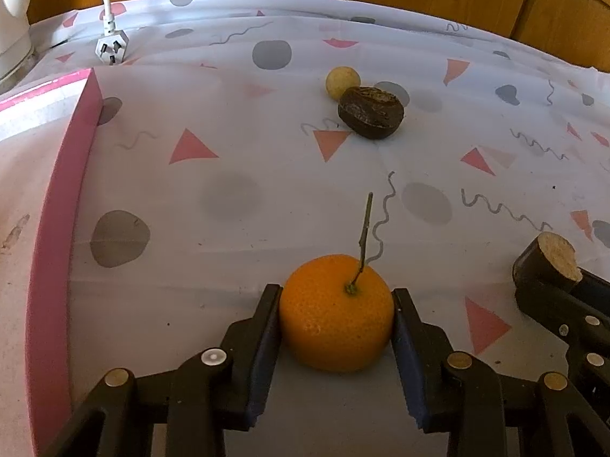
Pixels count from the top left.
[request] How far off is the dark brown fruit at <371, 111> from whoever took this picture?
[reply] 0.196 m
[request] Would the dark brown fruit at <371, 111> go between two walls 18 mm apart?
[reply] Nope
